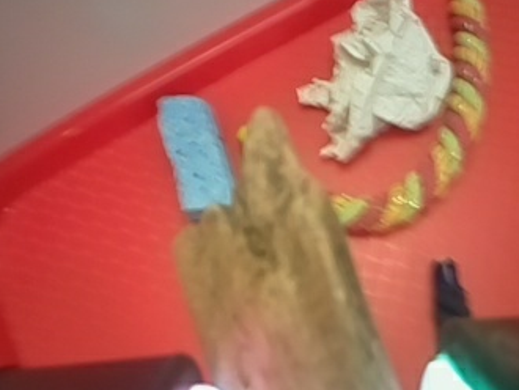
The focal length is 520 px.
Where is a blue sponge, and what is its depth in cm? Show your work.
Location: (195, 154)
Edges: (171, 160), (223, 145)
Size in pixels = sqrt((223 - 171)^2 + (160 - 145)^2) = 54 px
True size ≈ 2.9 cm
Depth = focal length * true size / size in pixels = 520 * 2.9 / 54 = 27.9 cm
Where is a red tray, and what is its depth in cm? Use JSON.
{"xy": [54, 165], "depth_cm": 28.7}
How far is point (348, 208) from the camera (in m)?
0.26
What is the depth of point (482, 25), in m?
0.30
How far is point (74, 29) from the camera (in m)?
0.25
